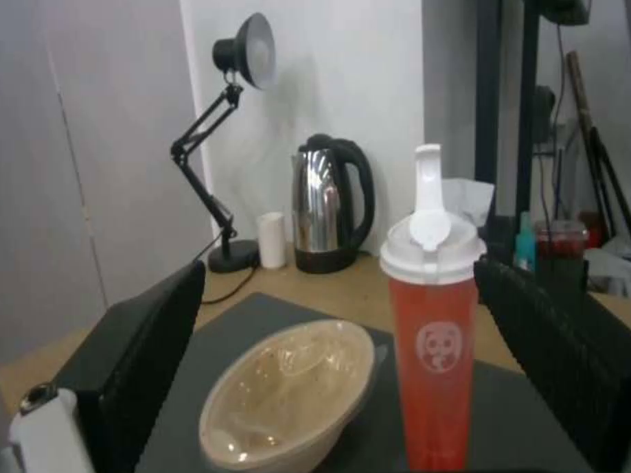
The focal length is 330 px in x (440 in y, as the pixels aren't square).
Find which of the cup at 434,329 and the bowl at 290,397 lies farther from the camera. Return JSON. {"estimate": "bowl"}
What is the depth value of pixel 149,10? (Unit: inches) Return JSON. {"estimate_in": 42.2}
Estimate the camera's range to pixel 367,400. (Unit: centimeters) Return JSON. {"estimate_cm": 43.0}
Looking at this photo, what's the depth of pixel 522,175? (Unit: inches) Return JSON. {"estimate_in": 45.6}
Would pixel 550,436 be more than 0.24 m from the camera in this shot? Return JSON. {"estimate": true}
